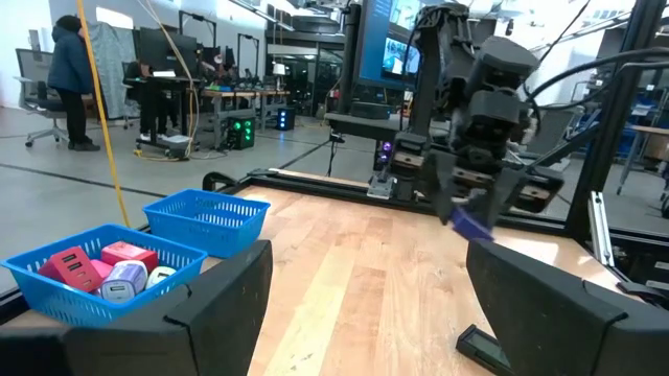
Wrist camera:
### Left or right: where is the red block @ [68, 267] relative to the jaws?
It's left for the red block @ [68, 267].

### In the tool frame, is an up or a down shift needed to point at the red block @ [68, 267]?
Shift down.

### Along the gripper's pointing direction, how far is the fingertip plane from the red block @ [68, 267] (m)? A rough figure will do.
0.17 m from the fingertips.

